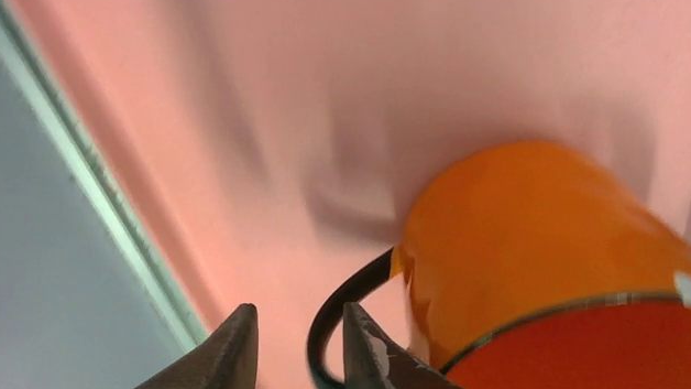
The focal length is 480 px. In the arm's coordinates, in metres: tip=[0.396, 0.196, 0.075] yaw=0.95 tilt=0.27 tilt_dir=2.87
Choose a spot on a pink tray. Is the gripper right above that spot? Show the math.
Pink tray: at (278, 103)
Where the gripper would land: (311, 215)
Gap right in the picture ≈ -0.011 m
Gap up in the picture ≈ 0.046 m
Picture right, in the arm's axes = (cos(yaw), sin(yaw)) = (cos(0.95), sin(0.95)) = (0.582, 0.813)
Picture up, in the arm's axes = (-sin(yaw), cos(yaw)) = (-0.813, 0.582)
Move = gap right · picture right + gap up · picture up = -0.011 · (0.582, 0.813) + 0.046 · (-0.813, 0.582) = (-0.044, 0.018) m
Target = tip + move = (0.396, 0.196) + (-0.044, 0.018) = (0.352, 0.214) m
Distance to move = √((-0.044)² + 0.018²) = 0.048 m
Lined up (within 0.02 m)? 0.048 ≥ 0.02, so no
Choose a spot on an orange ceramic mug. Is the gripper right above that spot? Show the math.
Orange ceramic mug: at (508, 312)
Where the gripper would land: (311, 215)
Gap right in the picture ≈ 0.052 m
Gap up in the picture ≈ 0.026 m (as if seen from straight overhead; perspective puts the point's pixel below the landing spot)
Picture right, in the arm's axes = (cos(yaw), sin(yaw)) = (cos(0.95), sin(0.95)) = (0.582, 0.813)
Picture up, in the arm's axes = (-sin(yaw), cos(yaw)) = (-0.813, 0.582)
Move = gap right · picture right + gap up · picture up = 0.052 · (0.582, 0.813) + 0.026 · (-0.813, 0.582) = (0.009, 0.057) m
Target = tip + move = (0.396, 0.196) + (0.009, 0.057) = (0.405, 0.253) m
Distance to move = √(0.009² + 0.057²) = 0.058 m
Lined up (within 0.02 m)? 0.058 ≥ 0.02, so no
